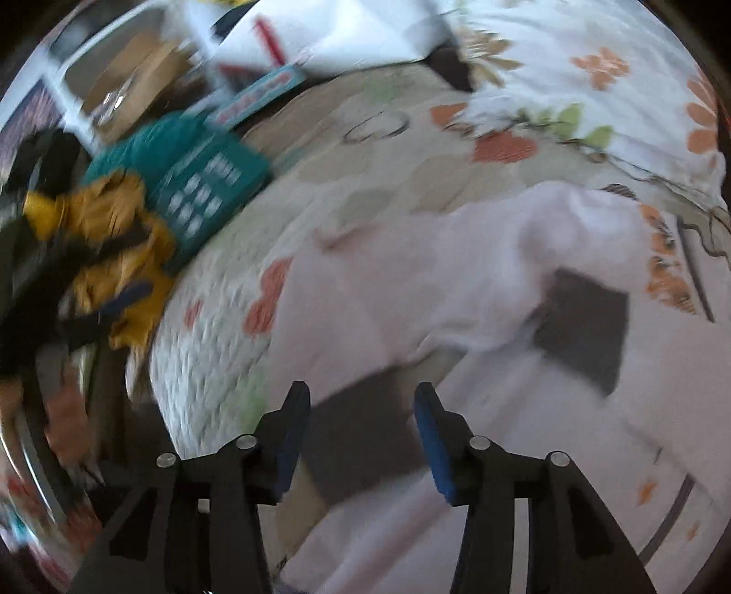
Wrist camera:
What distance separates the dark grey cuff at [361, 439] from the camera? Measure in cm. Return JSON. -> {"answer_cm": 17.0}
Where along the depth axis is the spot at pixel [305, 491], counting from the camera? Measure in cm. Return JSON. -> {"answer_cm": 16.2}
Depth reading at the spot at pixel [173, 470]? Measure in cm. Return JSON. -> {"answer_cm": 5.9}
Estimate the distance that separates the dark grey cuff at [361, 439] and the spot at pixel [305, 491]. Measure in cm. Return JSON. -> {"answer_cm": 5.6}
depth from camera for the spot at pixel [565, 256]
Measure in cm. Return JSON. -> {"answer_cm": 18.8}
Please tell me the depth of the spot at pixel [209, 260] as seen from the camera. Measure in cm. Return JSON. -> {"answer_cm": 32.8}
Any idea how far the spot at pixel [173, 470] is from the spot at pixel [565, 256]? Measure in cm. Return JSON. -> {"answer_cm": 27.8}
